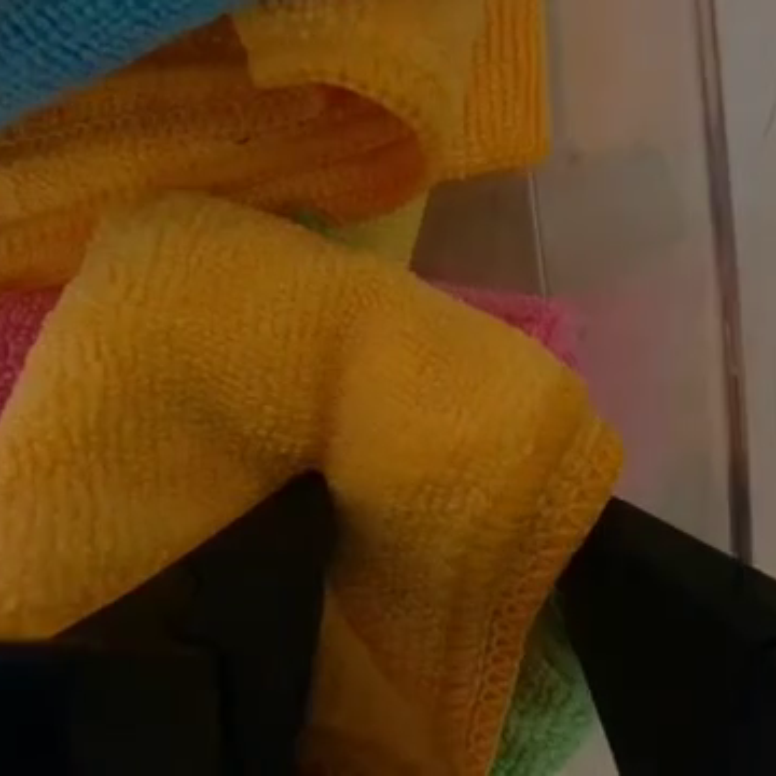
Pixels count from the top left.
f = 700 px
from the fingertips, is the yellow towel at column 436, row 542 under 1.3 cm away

nope

